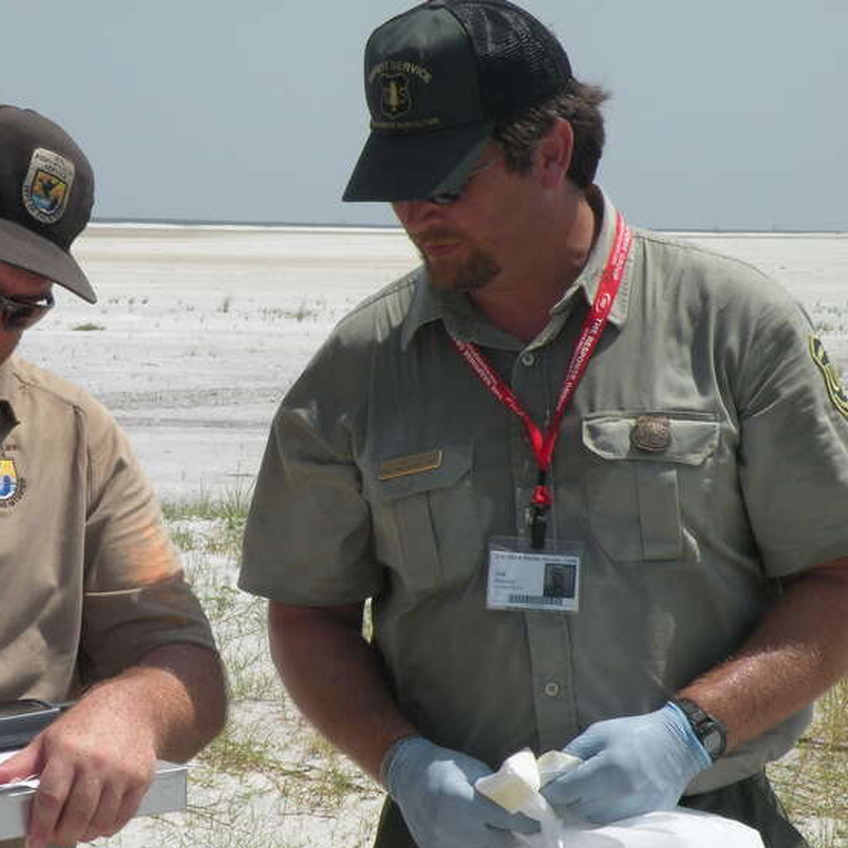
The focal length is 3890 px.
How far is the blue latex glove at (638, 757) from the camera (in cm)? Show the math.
Opposite edges: (543, 796), (707, 750)
True size ≈ 15.5 cm
Size in the image = √((707 - 543)² + (796 - 750)²) = 170 px
Depth = focal length · true size / size in the image = 3890 · 15.5 / 170 = 354.7 cm
